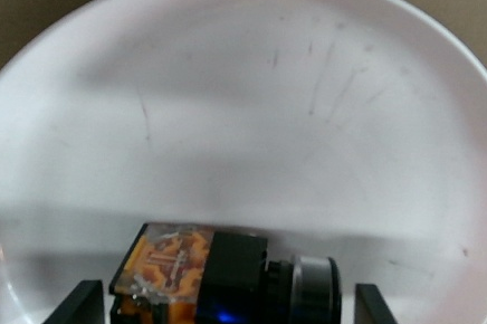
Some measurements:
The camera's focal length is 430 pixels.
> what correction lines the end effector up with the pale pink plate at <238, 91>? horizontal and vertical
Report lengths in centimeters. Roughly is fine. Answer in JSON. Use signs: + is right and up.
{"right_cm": 0, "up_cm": 8}
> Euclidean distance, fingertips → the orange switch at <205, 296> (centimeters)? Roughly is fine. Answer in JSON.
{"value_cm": 4}
